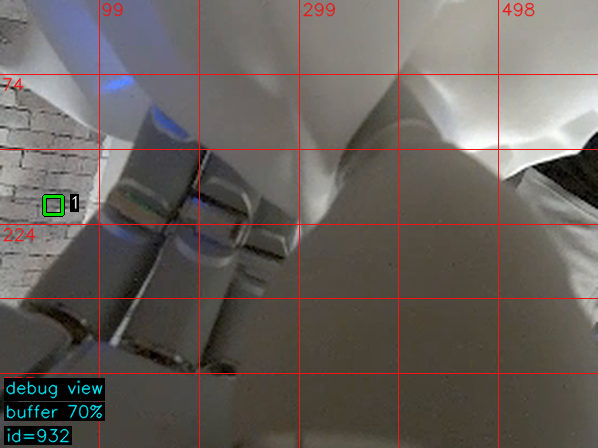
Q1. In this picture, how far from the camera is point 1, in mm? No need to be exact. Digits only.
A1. 552

